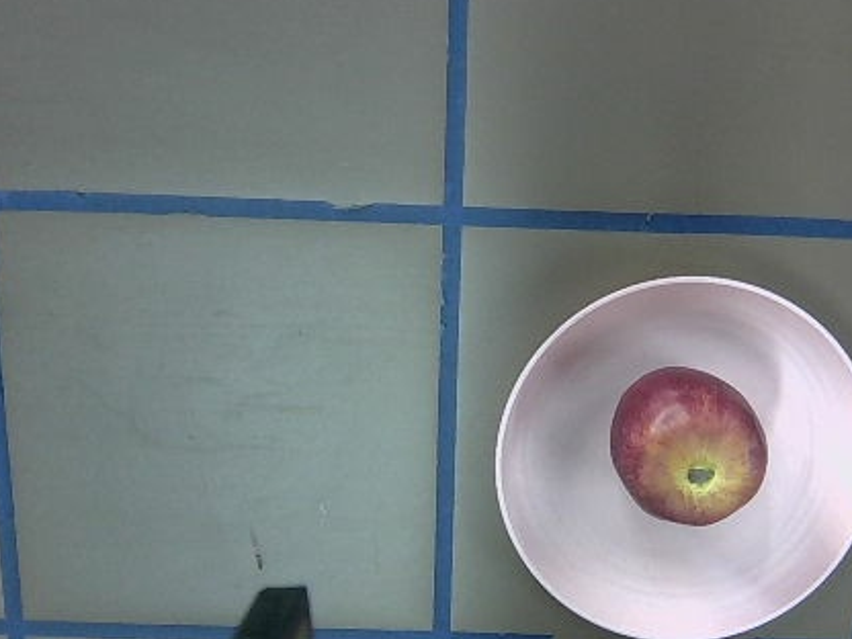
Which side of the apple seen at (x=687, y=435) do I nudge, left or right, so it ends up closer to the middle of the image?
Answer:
right
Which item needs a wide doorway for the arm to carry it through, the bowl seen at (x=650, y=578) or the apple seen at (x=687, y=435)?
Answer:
the bowl
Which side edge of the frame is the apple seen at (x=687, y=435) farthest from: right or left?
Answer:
left
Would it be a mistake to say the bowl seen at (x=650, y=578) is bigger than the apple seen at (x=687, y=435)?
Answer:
no
